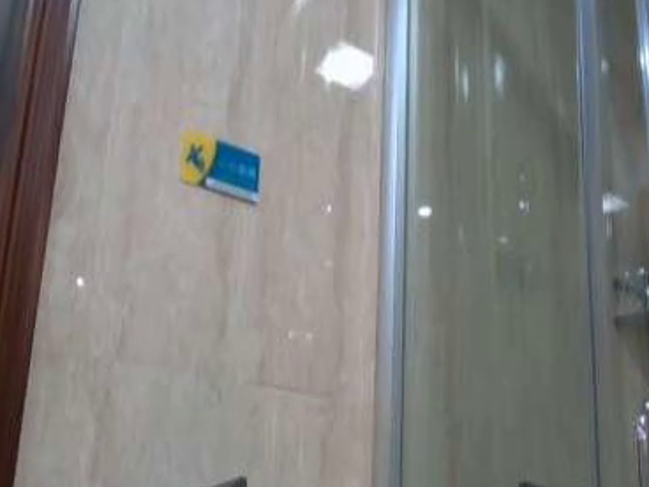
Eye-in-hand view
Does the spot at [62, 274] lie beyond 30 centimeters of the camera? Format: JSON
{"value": true}
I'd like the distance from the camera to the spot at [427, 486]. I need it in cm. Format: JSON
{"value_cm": 82}
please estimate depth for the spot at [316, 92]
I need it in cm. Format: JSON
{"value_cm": 97}
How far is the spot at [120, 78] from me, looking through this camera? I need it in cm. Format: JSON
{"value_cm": 82}
